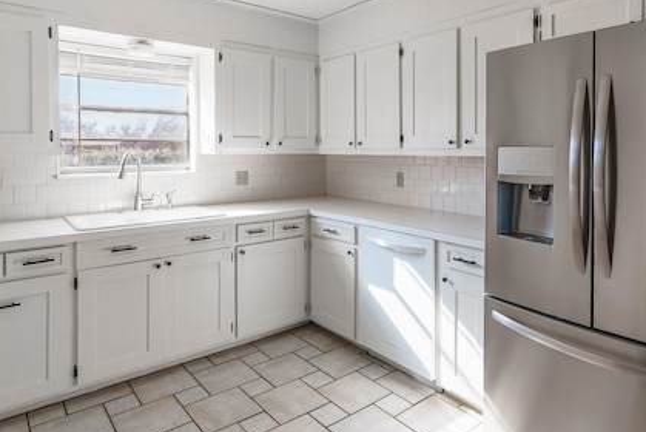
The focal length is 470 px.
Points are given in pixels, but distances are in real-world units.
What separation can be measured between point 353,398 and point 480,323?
0.83 metres

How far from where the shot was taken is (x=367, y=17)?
11.0ft

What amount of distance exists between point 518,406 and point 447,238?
2.85 ft

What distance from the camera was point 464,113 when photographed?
2683mm

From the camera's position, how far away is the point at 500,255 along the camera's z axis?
6.38ft

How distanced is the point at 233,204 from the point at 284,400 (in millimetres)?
1667

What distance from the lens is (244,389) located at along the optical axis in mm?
2781

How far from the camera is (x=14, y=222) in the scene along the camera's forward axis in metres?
2.89

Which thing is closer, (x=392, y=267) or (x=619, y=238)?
(x=619, y=238)

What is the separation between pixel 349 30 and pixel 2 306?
2.78 meters

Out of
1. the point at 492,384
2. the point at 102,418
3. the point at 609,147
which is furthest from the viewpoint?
the point at 102,418

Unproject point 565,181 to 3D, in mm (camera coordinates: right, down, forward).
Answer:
(890, -128, 1663)

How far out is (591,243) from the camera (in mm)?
1601

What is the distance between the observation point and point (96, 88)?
3.29 meters

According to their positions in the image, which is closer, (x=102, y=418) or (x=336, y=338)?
(x=102, y=418)

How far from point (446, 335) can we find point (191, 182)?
218 cm

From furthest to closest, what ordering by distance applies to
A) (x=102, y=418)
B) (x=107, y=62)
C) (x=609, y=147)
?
(x=107, y=62)
(x=102, y=418)
(x=609, y=147)

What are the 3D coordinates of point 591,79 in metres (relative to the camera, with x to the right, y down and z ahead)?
(0.95, -0.48, 1.58)

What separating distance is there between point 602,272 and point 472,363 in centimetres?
101

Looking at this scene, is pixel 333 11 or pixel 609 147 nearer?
pixel 609 147

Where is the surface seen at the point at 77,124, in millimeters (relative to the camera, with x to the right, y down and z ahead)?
(-1613, -613, 3228)

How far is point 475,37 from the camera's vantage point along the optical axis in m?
2.59

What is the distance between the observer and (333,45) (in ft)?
12.1
